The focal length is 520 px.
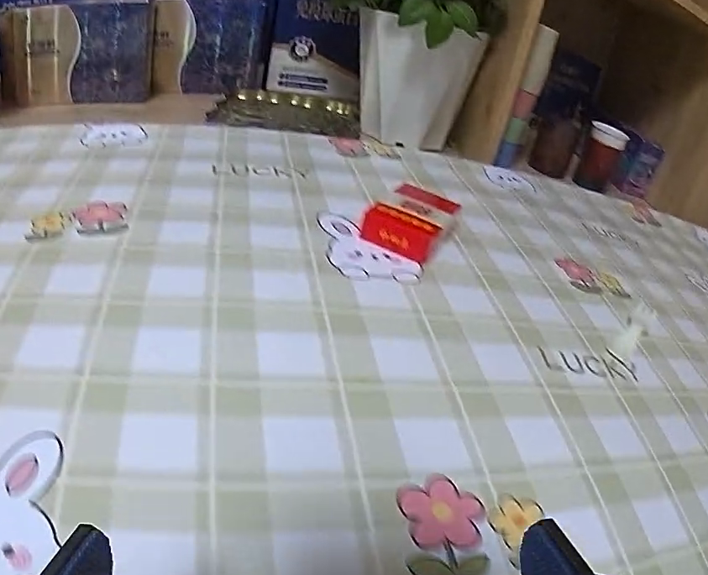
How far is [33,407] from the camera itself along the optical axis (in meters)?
0.207

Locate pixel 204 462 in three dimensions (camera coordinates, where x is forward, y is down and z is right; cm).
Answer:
(20.8, 7.5, -6.5)

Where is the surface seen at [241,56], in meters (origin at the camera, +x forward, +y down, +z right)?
(0.751, -0.373, -0.168)

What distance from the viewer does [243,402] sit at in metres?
0.241

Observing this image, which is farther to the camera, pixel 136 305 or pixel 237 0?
pixel 237 0

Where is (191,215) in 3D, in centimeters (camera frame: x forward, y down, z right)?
(38.2, -5.8, -12.3)

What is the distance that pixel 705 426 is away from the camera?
1.035 feet

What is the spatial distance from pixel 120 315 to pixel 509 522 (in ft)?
0.769

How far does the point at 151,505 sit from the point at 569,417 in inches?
9.31

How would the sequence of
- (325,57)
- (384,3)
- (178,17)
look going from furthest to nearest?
(325,57) > (178,17) > (384,3)

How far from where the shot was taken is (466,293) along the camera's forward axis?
0.371 metres

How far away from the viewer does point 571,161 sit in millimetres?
826

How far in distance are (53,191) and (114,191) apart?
5.6 centimetres

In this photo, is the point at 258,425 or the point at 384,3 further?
the point at 384,3

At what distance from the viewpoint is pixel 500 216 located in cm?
51.6

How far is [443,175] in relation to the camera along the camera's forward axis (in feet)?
1.874

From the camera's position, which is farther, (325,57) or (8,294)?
(325,57)

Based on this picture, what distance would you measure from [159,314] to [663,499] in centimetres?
31.5

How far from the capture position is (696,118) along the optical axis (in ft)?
2.471

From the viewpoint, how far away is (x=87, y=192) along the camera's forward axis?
385 millimetres

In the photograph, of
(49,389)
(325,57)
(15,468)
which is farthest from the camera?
(325,57)

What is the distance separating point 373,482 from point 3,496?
0.164 metres
